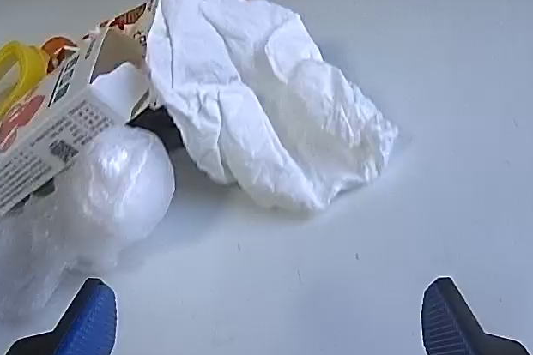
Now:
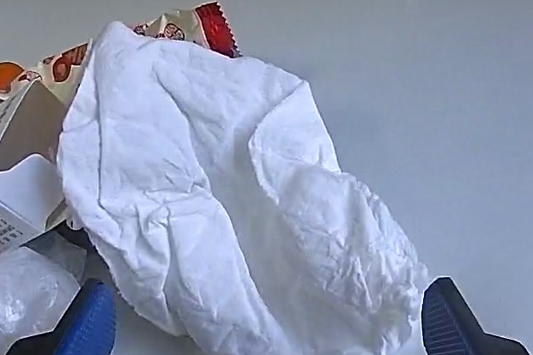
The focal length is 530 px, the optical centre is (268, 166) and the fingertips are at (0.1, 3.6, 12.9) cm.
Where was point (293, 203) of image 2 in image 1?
[297, 81]
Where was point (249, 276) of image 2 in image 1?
[272, 131]
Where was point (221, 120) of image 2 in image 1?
[244, 37]
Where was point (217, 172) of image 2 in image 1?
[245, 71]
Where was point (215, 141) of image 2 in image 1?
[242, 51]
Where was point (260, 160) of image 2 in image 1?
[273, 58]
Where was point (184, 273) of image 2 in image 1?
[231, 129]
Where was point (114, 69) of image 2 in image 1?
[175, 7]
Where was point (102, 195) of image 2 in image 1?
[175, 84]
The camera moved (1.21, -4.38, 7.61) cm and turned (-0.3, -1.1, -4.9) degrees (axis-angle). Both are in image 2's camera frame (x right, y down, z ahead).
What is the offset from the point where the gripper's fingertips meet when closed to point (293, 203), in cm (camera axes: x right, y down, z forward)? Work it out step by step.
Match in image 1: (297, 81)
Lens distortion: small
Without the rotation = (297, 81) rotated by (0.3, 1.1, 4.9) degrees = (315, 81)
Parallax in y = 81 - 203 = -122 px
Pixels from centre = 81 - 166 = -85 px
Depth = (focal length · move down - pixels from centre · move ahead) / parallax = (530 · (-4.38) - (-85) · 7.61) / (-122) = (-2321.4 - (-646.85)) / (-122) = -1674.55 / (-122) = 13.7 cm
Right of the camera = (x - centre x) · depth / focal length = (293 - 268) · 13.7 / 530 = 0.6 cm
Down from the camera = (y - centre y) · depth / focal length = (203 - 166) · 13.7 / 530 = 1.0 cm
Offset = (right, down, depth) - fingertips = (0.6, 1.0, 13.7) - (0.1, 3.6, 12.9) = (0.5, -2.6, 0.8) cm
Would the fingertips close on that exact spot? no
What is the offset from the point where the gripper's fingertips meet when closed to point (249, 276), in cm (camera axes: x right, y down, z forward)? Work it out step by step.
Match in image 1: (272, 131)
Lens distortion: small
Without the rotation = (272, 131) rotated by (0.3, 1.1, 4.9) degrees = (285, 129)
Parallax in y = 129 - 276 = -147 px
Pixels from centre = 129 - 166 = -37 px
Depth = (focal length · move down - pixels from centre · move ahead) / parallax = (530 · (-4.38) - (-37) · 7.61) / (-147) = (-2321.4 - (-281.57)) / (-147) = -2039.83 / (-147) = 13.9 cm
Right of the camera = (x - centre x) · depth / focal length = (249 - 268) · 13.9 / 530 = -0.5 cm
Down from the camera = (y - centre y) · depth / focal length = (276 - 166) · 13.9 / 530 = 2.9 cm
Offset = (right, down, depth) - fingertips = (-0.5, 2.9, 13.9) - (0.1, 3.6, 12.9) = (-0.6, -0.7, 1.0) cm
Would the fingertips close on that exact spot? maybe
